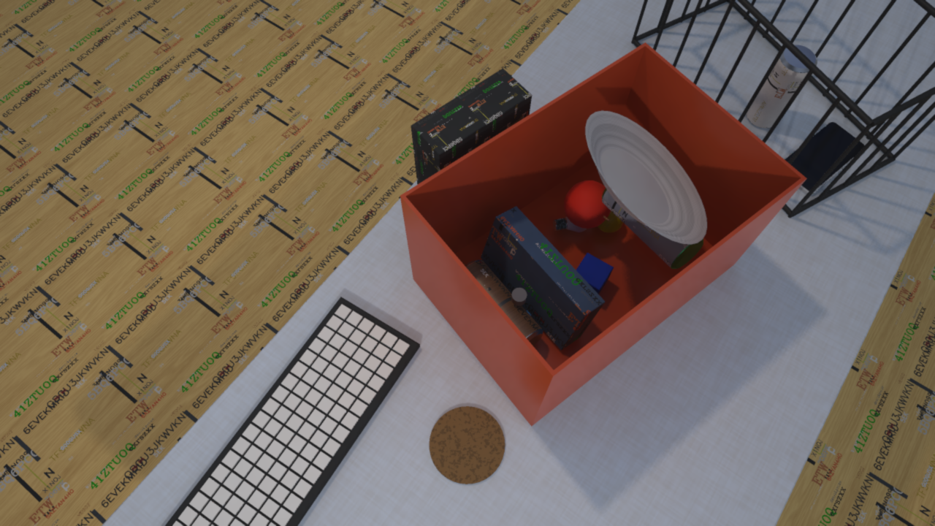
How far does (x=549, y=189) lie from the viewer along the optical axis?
983mm

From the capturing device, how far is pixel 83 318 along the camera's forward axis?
5.069 ft

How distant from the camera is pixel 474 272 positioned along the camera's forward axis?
862 millimetres

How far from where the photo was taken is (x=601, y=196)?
86.9cm

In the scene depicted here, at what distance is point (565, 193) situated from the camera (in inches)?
38.66

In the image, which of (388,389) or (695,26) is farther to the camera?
(695,26)

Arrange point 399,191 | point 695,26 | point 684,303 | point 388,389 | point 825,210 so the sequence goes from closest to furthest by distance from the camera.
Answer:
point 388,389
point 684,303
point 825,210
point 695,26
point 399,191

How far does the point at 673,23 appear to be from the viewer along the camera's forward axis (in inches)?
44.65

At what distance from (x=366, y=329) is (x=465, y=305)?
17.8 centimetres

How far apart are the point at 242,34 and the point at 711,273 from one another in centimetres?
165.0

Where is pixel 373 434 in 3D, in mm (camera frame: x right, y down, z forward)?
(-119, 217, 823)

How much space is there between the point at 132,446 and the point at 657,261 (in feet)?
3.875

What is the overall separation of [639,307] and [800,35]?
762 mm

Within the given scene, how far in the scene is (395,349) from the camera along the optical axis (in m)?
0.856

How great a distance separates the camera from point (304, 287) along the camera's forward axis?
62.43 inches

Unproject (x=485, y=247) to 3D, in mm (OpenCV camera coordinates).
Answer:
(25, -22, 900)

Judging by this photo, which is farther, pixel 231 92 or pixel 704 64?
pixel 231 92
